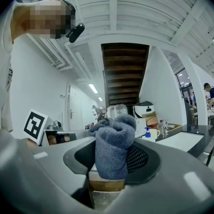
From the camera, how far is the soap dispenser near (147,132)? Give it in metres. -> ~0.299 metres
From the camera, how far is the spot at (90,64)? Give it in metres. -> ~1.854 metres
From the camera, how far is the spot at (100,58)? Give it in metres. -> ~1.462 metres
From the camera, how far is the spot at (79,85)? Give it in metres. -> ~2.727 metres
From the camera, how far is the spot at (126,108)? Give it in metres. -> ~1.617 metres
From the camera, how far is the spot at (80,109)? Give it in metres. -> ~2.710 metres
